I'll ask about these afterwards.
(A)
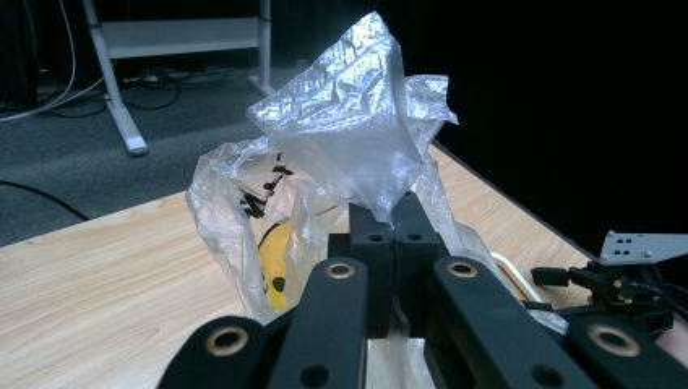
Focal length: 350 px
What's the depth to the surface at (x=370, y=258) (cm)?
8.1 centimeters

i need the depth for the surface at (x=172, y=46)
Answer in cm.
164.1 centimeters

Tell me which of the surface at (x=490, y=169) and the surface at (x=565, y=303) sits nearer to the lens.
the surface at (x=565, y=303)

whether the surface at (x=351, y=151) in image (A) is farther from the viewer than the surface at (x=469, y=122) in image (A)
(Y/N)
N

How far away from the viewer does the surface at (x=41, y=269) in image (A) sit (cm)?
36.4 centimeters

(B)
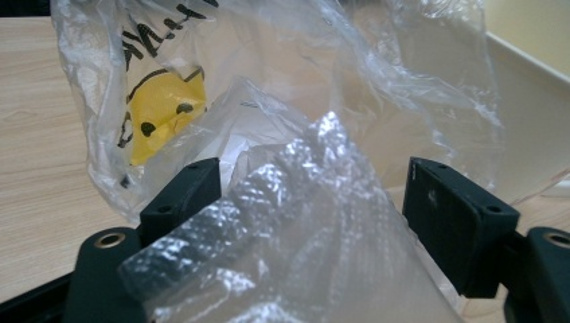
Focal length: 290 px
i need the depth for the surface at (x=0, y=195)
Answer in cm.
19.7 centimeters

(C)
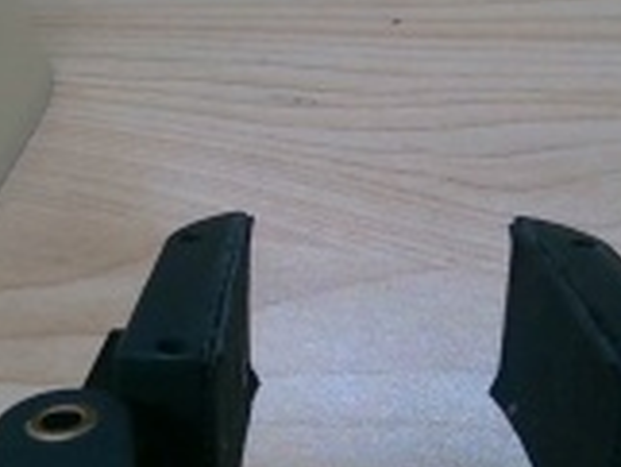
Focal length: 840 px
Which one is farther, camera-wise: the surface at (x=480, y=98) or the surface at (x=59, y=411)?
the surface at (x=480, y=98)

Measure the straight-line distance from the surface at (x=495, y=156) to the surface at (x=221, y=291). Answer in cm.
11.4 centimeters

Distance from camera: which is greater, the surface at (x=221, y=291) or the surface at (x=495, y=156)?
the surface at (x=495, y=156)

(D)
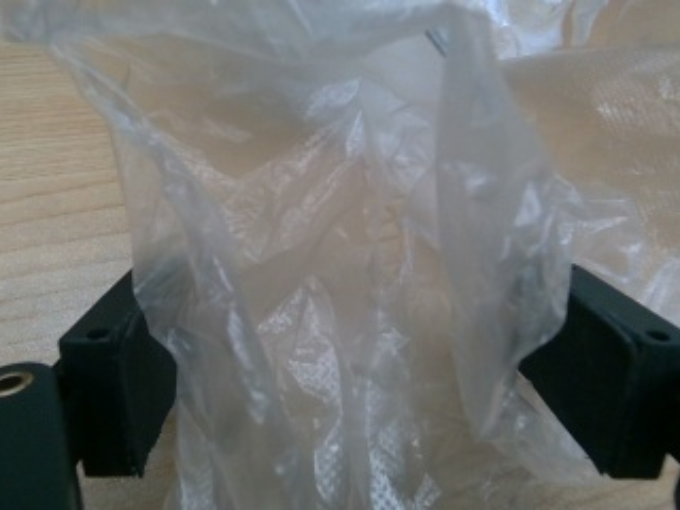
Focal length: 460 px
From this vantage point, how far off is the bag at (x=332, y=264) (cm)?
10.2 centimeters

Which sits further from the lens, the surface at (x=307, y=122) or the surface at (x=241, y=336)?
the surface at (x=307, y=122)

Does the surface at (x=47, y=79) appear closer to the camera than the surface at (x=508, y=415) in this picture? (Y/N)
N

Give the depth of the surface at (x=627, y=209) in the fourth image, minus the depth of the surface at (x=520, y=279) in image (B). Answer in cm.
6.5 centimeters

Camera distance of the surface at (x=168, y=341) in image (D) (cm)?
8.2 centimeters

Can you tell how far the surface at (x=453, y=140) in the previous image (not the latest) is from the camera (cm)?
18.9 centimeters

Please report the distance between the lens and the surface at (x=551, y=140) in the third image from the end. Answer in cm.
14.1 centimeters

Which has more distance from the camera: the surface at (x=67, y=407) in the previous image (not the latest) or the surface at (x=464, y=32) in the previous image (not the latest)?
the surface at (x=464, y=32) in the previous image (not the latest)

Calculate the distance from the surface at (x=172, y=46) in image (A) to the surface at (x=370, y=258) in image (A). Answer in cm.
189.7 centimeters

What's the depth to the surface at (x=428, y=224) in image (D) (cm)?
11.3 centimeters

